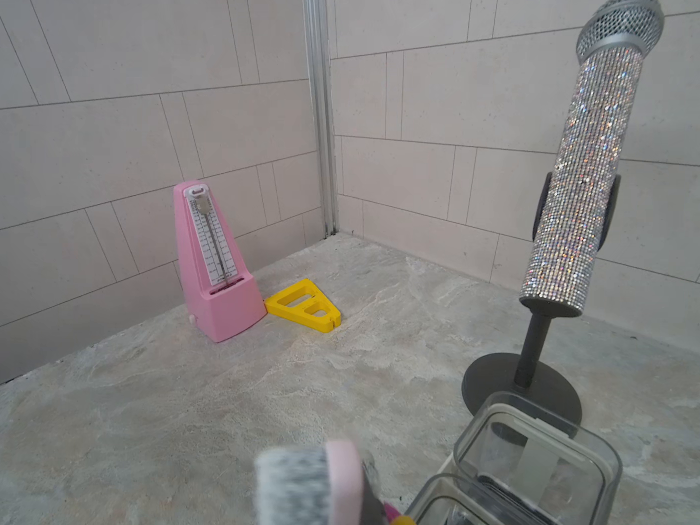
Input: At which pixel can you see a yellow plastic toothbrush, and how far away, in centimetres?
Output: Not visible
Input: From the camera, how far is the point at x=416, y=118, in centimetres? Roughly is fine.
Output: 58
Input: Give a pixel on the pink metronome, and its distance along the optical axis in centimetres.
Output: x=215, y=262, 47 centimetres
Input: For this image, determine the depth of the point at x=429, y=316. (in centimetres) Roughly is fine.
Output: 52
